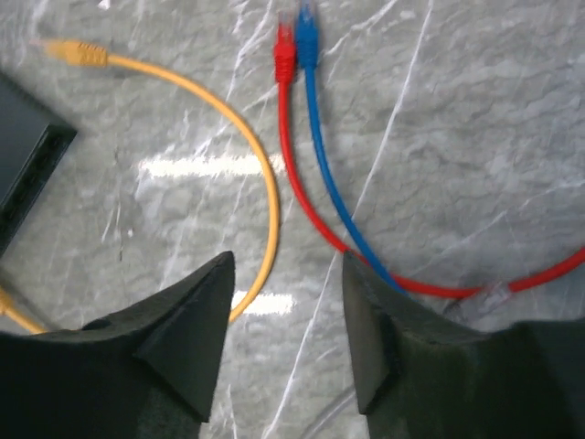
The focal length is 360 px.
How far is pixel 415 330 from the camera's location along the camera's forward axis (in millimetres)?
73

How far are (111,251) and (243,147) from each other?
121 millimetres

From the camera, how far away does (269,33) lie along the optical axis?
0.755ft

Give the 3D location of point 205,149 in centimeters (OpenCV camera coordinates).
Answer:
(-6.3, -4.5, 24.0)

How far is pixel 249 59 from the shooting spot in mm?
233

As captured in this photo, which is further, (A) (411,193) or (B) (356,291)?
(A) (411,193)

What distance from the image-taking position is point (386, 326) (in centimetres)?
7.7

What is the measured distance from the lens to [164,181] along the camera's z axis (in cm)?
24.5

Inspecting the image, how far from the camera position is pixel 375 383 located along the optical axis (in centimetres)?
8.0

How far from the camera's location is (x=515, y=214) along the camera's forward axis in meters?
0.215

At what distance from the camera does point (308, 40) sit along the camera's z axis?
0.708 feet

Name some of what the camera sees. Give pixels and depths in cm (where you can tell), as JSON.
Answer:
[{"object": "blue plug", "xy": [308, 37], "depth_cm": 21.6}, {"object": "free orange plug", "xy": [78, 52], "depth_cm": 22.0}, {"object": "red plug", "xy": [286, 51], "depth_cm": 22.0}, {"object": "orange cable", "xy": [265, 174]}]

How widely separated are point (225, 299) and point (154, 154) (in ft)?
0.510

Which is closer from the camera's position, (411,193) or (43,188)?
(411,193)

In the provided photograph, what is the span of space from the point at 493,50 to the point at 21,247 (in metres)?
0.348

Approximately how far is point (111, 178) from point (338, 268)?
0.169 m

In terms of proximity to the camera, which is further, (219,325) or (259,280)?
(259,280)

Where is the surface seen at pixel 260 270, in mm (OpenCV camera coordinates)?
(-26, 35, 239)
